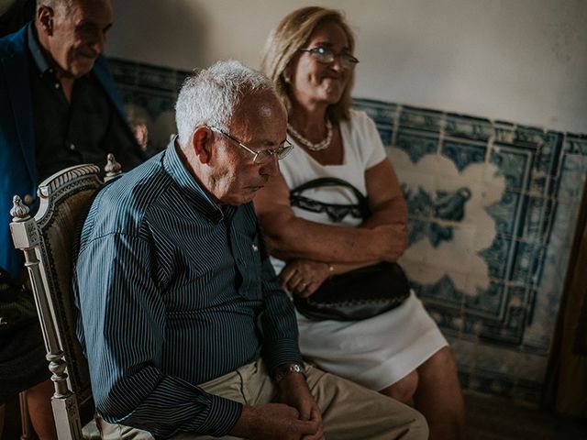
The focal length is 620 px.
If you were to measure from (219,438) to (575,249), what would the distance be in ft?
4.93

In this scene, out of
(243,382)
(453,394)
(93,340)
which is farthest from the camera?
(453,394)

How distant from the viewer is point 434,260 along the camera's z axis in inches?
96.0

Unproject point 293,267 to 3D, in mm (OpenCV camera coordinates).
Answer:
(1, 138, 1831)

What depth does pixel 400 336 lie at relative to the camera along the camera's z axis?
1.86 m

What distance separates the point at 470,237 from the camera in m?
2.37

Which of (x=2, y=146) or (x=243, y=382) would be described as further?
(x=2, y=146)

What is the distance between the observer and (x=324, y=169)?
6.35ft

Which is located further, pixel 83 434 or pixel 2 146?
pixel 2 146

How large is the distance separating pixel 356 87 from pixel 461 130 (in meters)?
0.42

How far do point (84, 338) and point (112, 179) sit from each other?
15.1 inches

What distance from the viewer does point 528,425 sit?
7.74 feet

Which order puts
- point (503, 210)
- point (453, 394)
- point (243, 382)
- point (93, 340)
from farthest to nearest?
point (503, 210), point (453, 394), point (243, 382), point (93, 340)

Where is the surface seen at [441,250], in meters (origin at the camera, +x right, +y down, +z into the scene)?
(0.57, 0.12, 2.42)

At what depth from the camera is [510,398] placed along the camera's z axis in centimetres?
249

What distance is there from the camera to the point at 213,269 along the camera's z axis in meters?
1.39

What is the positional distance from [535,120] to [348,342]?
1.05m

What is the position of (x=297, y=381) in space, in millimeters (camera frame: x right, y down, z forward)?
(10, 390, 1504)

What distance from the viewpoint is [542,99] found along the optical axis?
2162 mm

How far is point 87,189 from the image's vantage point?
1.48 metres

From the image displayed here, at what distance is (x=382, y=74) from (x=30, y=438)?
1.71 m

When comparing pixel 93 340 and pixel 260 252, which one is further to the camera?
pixel 260 252

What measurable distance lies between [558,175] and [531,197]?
0.12 m
